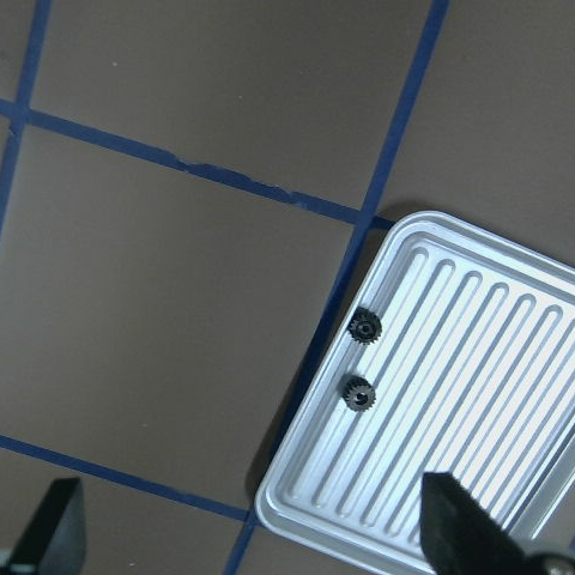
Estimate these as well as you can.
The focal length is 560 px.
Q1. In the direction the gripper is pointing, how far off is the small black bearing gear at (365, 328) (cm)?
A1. The small black bearing gear at (365, 328) lies ahead of the gripper tips, along the gripper axis, by 21.9 centimeters.

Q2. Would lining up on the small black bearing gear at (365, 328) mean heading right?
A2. Yes

